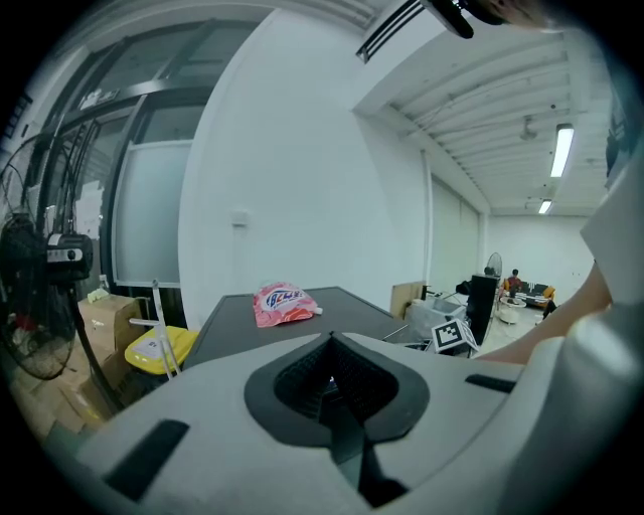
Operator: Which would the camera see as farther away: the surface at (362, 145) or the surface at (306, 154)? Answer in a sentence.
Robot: Of the surface at (362, 145) and the surface at (306, 154), the one with the larger depth is the surface at (362, 145).
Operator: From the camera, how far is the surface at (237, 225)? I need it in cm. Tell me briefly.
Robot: The camera depth at the surface at (237, 225) is 83.5 cm.
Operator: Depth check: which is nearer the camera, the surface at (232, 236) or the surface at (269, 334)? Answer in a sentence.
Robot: Of the surface at (232, 236) and the surface at (269, 334), nearest the camera position is the surface at (269, 334).
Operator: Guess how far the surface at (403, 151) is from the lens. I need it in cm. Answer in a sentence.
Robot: From where the picture was taken, the surface at (403, 151) is about 138.0 cm away.
